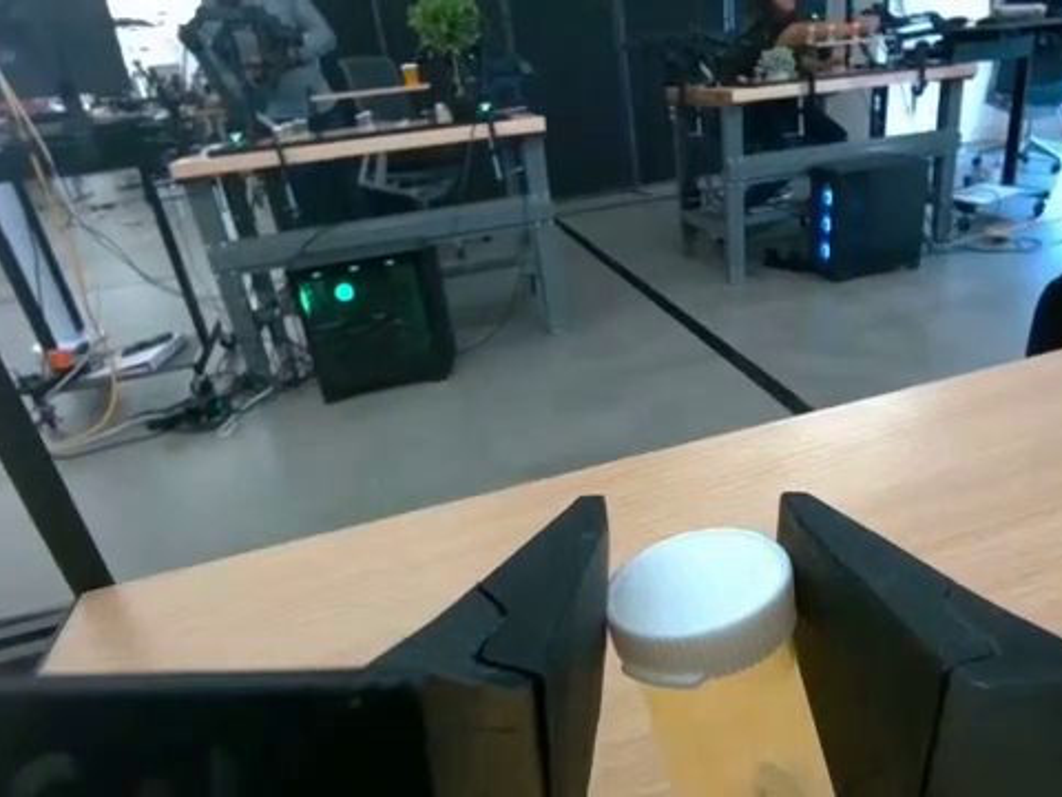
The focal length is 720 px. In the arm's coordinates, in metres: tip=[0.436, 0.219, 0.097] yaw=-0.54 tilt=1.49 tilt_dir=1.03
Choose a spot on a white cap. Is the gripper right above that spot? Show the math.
White cap: pixel (700, 603)
Going straight down, the gripper lands at: (690, 530)
Error right in the picture ≈ 0.000 m
Error up in the picture ≈ -0.019 m
Picture right, in the arm's axes = (cos(yaw), sin(yaw)) = (cos(-0.54), sin(-0.54)) = (0.858, -0.514)
Picture up, in the arm's axes = (-sin(yaw), cos(yaw)) = (0.514, 0.858)
Move = error right × picture right + error up × picture up = 0.000 × (0.858, -0.514) + (-0.019) × (0.514, 0.858) = (-0.010, -0.016) m
Goal = tip + move = (0.436, 0.219) + (-0.010, -0.016) = (0.426, 0.203) m
Length of the move = √((-0.010)² + (-0.016)²) = 0.019 m
Lined up (within 0.02 m)? 0.019 < 0.02, so yes
